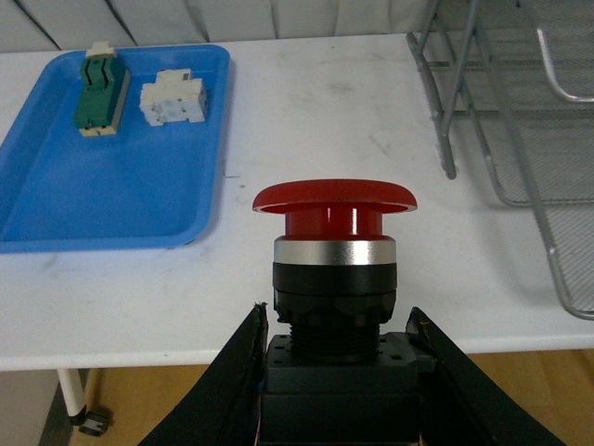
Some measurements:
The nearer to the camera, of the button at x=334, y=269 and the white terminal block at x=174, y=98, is the button.
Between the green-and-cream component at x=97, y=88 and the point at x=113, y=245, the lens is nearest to the point at x=113, y=245.
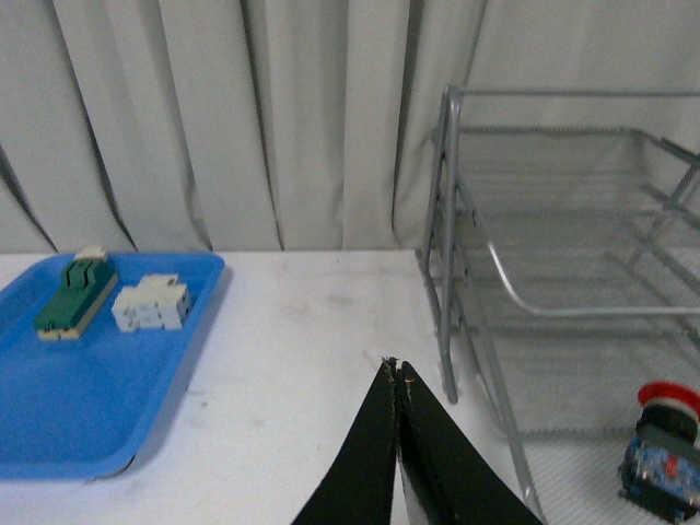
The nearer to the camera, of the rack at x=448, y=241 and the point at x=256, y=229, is the rack at x=448, y=241.
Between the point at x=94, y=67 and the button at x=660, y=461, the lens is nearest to the button at x=660, y=461.
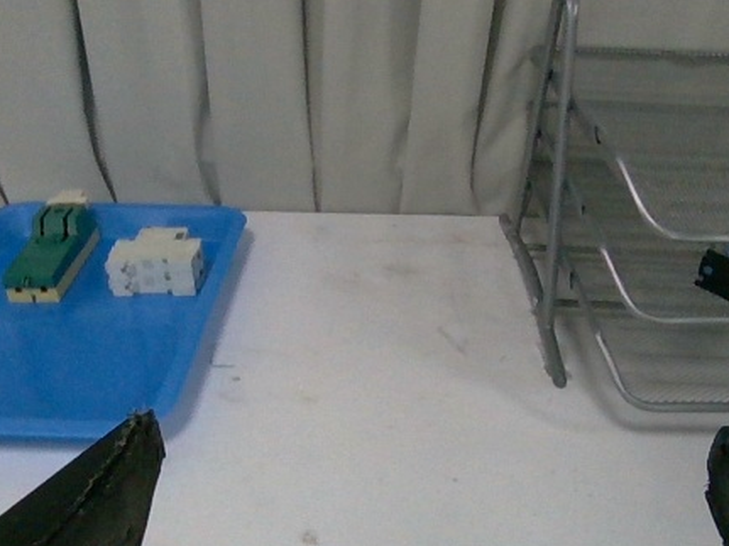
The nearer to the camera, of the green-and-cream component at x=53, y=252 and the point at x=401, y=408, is the point at x=401, y=408.
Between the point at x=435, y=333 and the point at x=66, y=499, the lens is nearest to the point at x=66, y=499.
